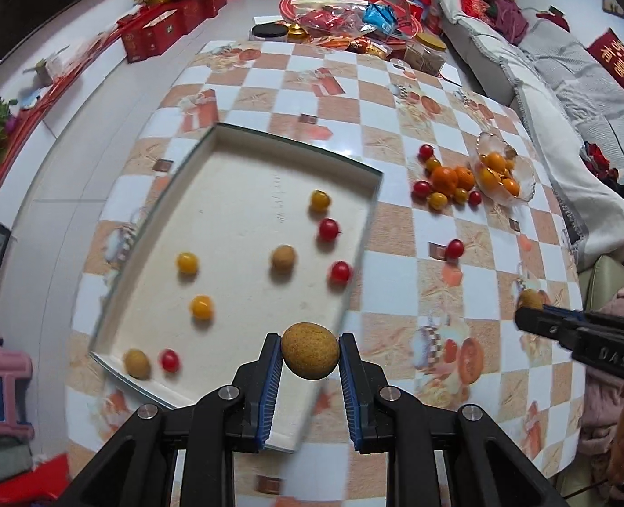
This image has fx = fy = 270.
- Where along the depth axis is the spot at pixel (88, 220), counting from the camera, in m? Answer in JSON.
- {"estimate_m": 0.831}
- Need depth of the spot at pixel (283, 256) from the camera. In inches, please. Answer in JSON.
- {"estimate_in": 9.6}
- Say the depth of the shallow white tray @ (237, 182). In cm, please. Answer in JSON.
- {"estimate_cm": 29.4}
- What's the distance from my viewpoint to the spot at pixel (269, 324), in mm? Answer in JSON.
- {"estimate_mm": 242}
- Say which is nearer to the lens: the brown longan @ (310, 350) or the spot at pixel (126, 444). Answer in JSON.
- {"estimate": "spot at pixel (126, 444)"}
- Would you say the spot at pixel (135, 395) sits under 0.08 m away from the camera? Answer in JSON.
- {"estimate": false}
